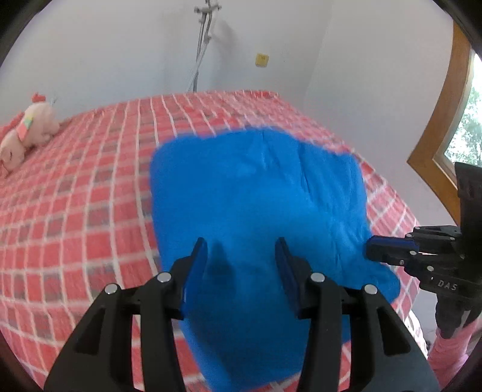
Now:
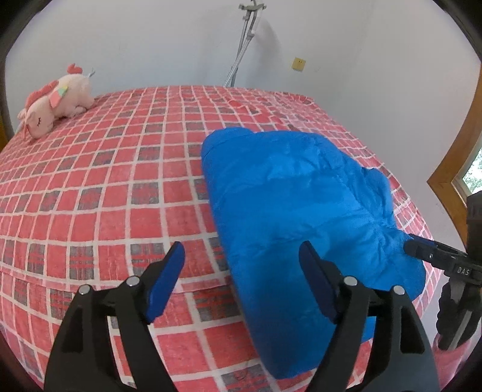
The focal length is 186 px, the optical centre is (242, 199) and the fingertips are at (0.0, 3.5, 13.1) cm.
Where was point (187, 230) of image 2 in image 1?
[133, 249]
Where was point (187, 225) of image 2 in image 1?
[133, 244]
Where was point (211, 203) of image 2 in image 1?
[155, 219]
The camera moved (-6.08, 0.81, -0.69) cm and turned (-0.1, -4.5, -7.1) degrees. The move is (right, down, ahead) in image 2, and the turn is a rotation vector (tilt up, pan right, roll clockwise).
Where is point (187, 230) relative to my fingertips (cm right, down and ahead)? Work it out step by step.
Same point in image 1: (133, 249)
Lens distortion: too large to triangulate
Depth ≈ 21.4 cm
Right of the camera ≈ -6.6 cm
Down from the camera ≈ 3.8 cm
Offset = (right, down, depth) - fingertips = (-6.6, 3.8, 21.4) - (0.0, 3.5, 13.1) = (-6.6, 0.3, 8.3) cm
Is that point where the fingertips would close? no
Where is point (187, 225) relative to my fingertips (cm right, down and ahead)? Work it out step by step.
Same point in image 1: (133, 244)
Lens distortion: too large to triangulate
Depth ≈ 21.9 cm
Right of the camera ≈ -6.7 cm
Down from the camera ≈ 3.2 cm
Offset = (right, down, depth) - fingertips = (-6.7, 3.2, 21.9) - (0.0, 3.5, 13.1) = (-6.7, -0.3, 8.8) cm
Is that point where the fingertips would close? no
